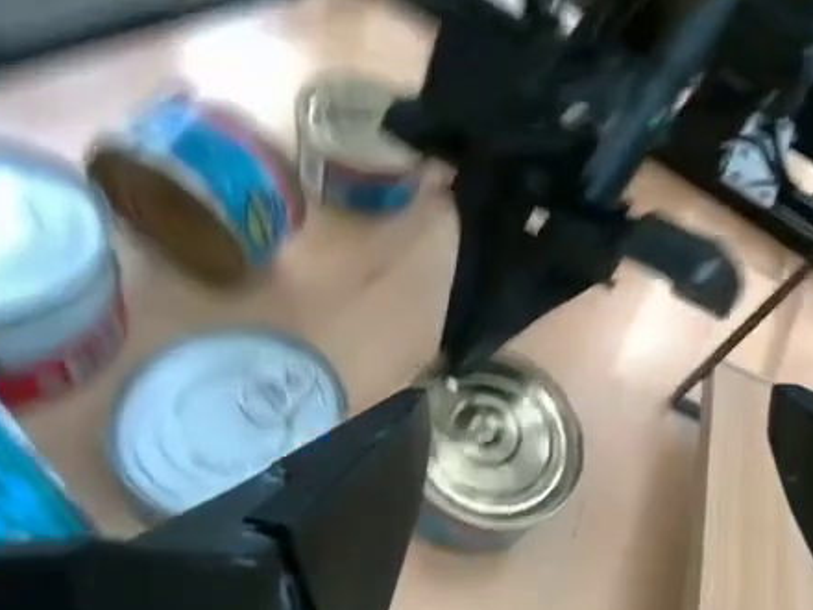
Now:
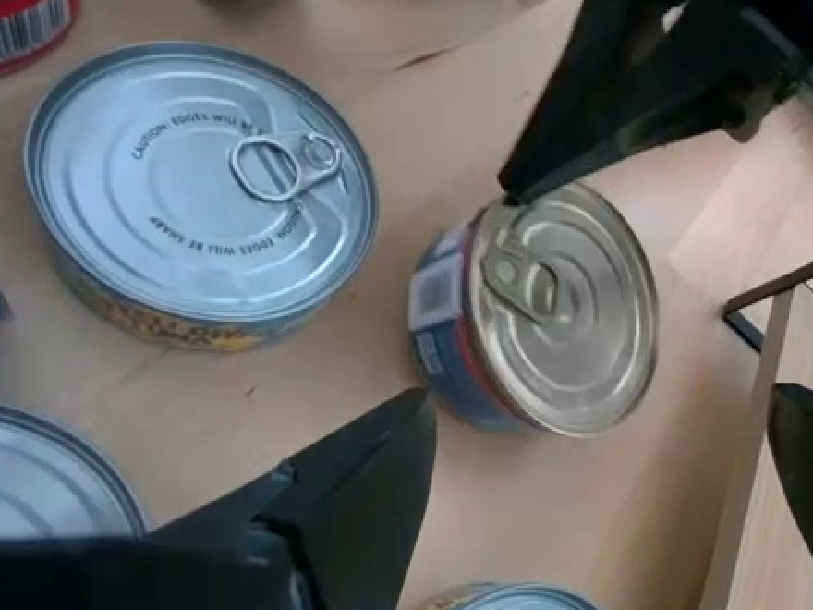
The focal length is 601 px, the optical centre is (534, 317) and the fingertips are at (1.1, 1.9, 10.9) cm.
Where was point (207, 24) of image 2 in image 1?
[213, 306]
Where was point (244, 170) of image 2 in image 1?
[249, 406]
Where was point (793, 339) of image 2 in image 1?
[720, 411]
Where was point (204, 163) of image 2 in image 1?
[221, 409]
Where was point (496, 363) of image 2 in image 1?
[444, 493]
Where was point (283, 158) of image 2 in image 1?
[275, 389]
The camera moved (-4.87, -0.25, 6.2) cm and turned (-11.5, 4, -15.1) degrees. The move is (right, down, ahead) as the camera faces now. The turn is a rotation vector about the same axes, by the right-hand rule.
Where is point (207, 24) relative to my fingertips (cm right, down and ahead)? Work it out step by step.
Match in image 1: (213, 306)
Lens distortion: small
With the camera's turn undone = (213, 306) rotated by (11.5, -4, 15.1) degrees = (175, 84)
Shift in y = 84 − 24 = 60 px
Pixels from centre = 84 − 317 = -233 px
Depth = (focal length × move down − pixels from centre × move ahead) / shift = (601 × (-0.25) − (-233) × 6.2) / 60 = (-150.25 − (-1444.6)) / 60 = 1294.35 / 60 = 21.6 cm
Right of the camera ≈ -11.9 cm
Down from the camera ≈ -10.6 cm
From the fingertips = (right, down, depth) − fingertips = (-11.9, -10.6, 21.6) − (1.1, 1.9, 10.9) = (-13.0, -12.5, 10.7) cm
Between the fingers? no
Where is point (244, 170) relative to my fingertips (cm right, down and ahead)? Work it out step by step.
Match in image 1: (249, 406)
Lens distortion: small
With the camera's turn undone = (249, 406) rotated by (11.5, -4, 15.1) degrees = (197, 201)
Shift in x = 197 − 244 = -47 px
Pixels from centre = 197 − 534 = -337 px
Depth = (focal length × move right − pixels from centre × move ahead) / shift = (601 × (-4.87) − (-337) × 6.2) / (-47) = (-2926.87 − (-2089.4)) / (-47) = -837.47 / (-47) = 17.8 cm
Right of the camera = (x − centre x) × depth / focal length = (244 − 534) × 17.8 / 601 = -8.6 cm
Down from the camera = (y − centre y) × depth / focal length = (170 − 317) × 17.8 / 601 = -4.4 cm
From the fingertips = (right, down, depth) − fingertips = (-8.6, -4.4, 17.8) − (1.1, 1.9, 10.9) = (-9.7, -6.3, 6.9) cm
Between the fingers? no
